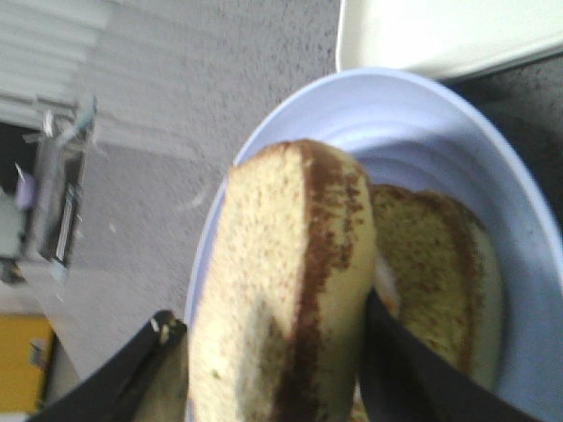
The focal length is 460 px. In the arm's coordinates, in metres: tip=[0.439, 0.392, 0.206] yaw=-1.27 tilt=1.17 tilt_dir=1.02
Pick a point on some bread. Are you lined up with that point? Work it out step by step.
Bread: at (276, 332)
Where the gripper would land if it went straight down: (270, 342)
Gap right in the picture ≈ 0.010 m
Gap up in the picture ≈ 0.001 m
Picture right, in the arm's axes = (cos(yaw), sin(yaw)) = (cos(-1.27), sin(-1.27)) = (0.296, -0.955)
Picture up, in the arm's axes = (-sin(yaw), cos(yaw)) = (0.955, 0.296)
Move = gap right × picture right + gap up × picture up = 0.010 × (0.296, -0.955) + 0.001 × (0.955, 0.296) = (0.004, -0.009) m
Goal = tip + move = (0.439, 0.392) + (0.004, -0.009) = (0.443, 0.383) m
Length of the move = √(0.004² + (-0.009)²) = 0.010 m
Lined up (within 0.02 m)? 0.010 < 0.02, so yes
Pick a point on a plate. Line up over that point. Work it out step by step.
Plate: at (415, 134)
Where the gripper would land if it went straight down: (270, 342)
Gap right in the picture ≈ 0.000 m
Gap up in the picture ≈ 0.084 m
Picture right, in the arm's axes = (cos(yaw), sin(yaw)) = (cos(-1.27), sin(-1.27)) = (0.296, -0.955)
Picture up, in the arm's axes = (-sin(yaw), cos(yaw)) = (0.955, 0.296)
Move = gap right × picture right + gap up × picture up = 0.000 × (0.296, -0.955) + 0.084 × (0.955, 0.296) = (0.080, 0.025) m
Goal = tip + move = (0.439, 0.392) + (0.080, 0.025) = (0.519, 0.417) m
Length of the move = √(0.080² + 0.025²) = 0.084 m
Lined up to begin with (within 0.02 m)? 0.084 ≥ 0.02, so no
